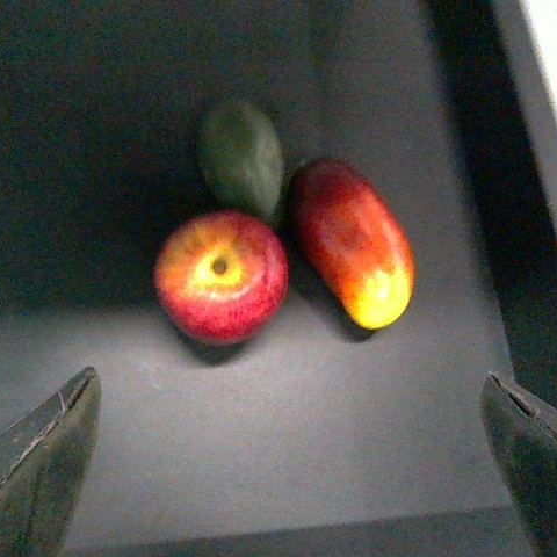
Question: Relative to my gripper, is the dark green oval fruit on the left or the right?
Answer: left

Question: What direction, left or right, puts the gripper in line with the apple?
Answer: left

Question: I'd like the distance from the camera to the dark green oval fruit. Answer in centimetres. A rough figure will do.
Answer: 30

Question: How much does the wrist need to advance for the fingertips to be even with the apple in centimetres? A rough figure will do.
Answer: 15

